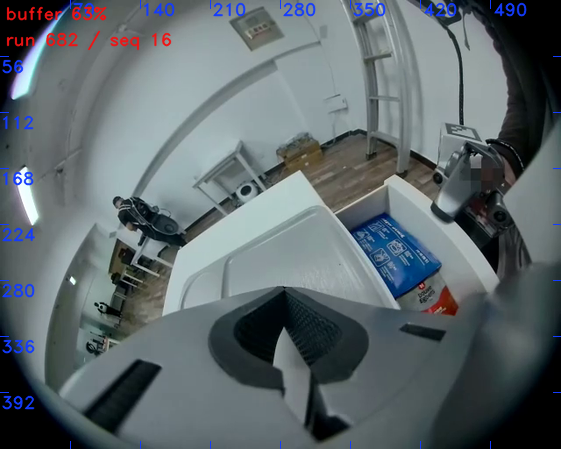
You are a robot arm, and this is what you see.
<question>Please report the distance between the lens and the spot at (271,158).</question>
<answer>202 cm</answer>
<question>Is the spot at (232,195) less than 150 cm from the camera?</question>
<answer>no</answer>
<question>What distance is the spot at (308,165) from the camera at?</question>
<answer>183 cm</answer>
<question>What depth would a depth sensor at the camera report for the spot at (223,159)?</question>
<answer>139 cm</answer>
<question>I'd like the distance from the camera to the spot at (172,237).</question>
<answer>186 cm</answer>
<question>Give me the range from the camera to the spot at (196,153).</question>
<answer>171 cm</answer>
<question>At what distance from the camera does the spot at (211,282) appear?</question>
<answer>15 cm</answer>
